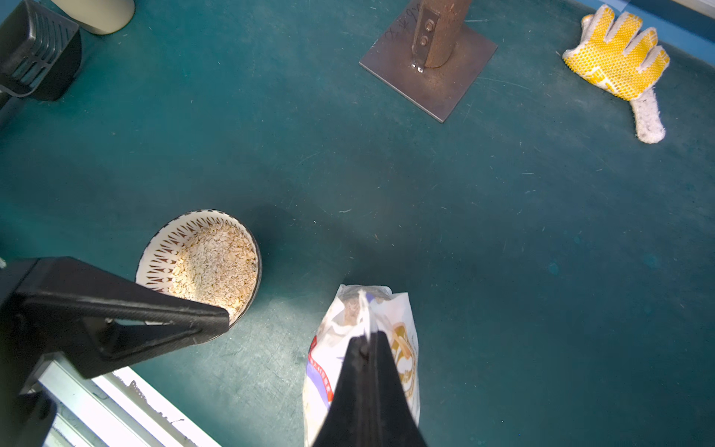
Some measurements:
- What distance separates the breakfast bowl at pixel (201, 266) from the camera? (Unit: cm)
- ~24.9 centimetres.
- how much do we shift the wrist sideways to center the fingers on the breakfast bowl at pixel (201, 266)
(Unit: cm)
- 15.7 centimetres to the left.
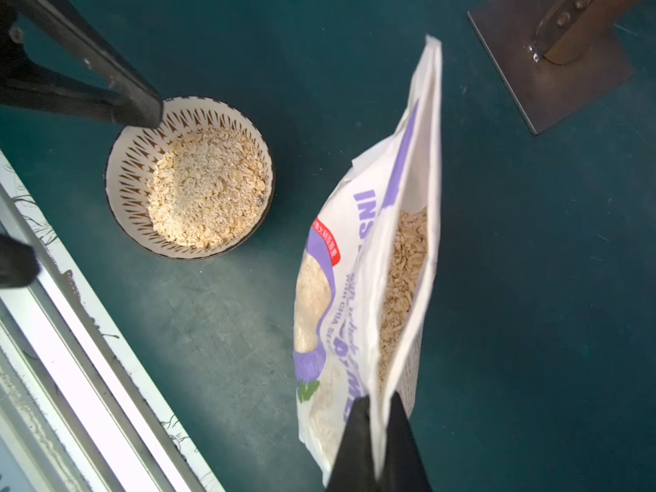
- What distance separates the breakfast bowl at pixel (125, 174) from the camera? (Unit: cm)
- ~21.1 centimetres.
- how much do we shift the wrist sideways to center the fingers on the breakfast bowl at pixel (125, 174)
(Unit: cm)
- 17.2 centimetres to the left.
